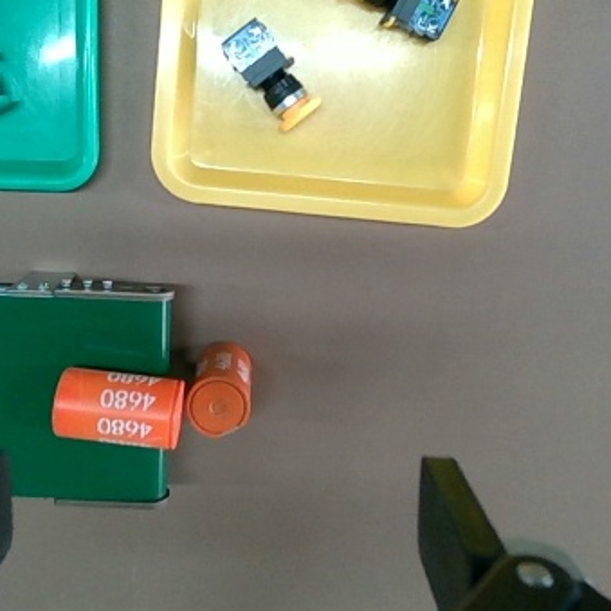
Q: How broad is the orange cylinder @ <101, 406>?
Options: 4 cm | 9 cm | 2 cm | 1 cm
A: 4 cm
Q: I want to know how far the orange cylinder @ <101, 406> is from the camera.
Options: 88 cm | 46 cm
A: 46 cm
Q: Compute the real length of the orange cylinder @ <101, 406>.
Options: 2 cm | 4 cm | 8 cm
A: 8 cm
